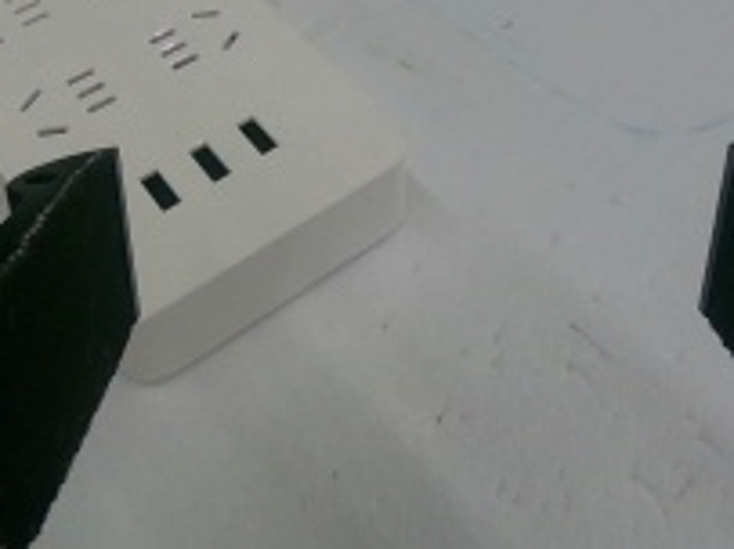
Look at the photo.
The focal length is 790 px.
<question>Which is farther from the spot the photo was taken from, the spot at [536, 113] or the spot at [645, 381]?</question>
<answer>the spot at [536, 113]</answer>
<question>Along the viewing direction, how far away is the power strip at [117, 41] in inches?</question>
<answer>about 8.4 inches</answer>
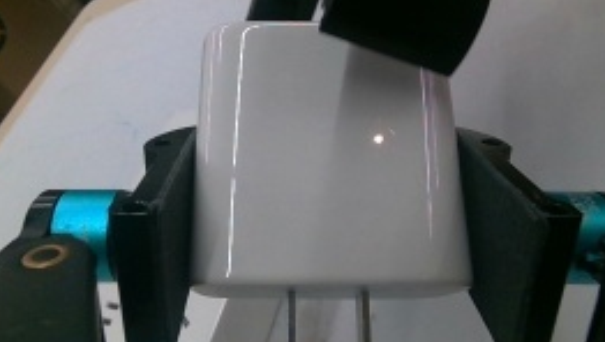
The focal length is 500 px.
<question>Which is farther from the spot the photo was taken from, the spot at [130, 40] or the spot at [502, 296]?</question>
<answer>the spot at [130, 40]</answer>
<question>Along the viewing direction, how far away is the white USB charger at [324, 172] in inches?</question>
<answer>about 3.7 inches</answer>
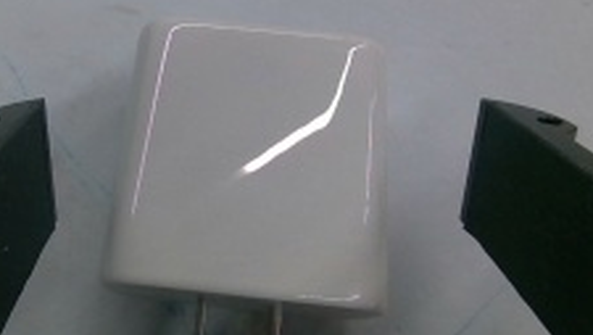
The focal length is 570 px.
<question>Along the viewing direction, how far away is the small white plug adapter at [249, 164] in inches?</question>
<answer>about 3.9 inches</answer>
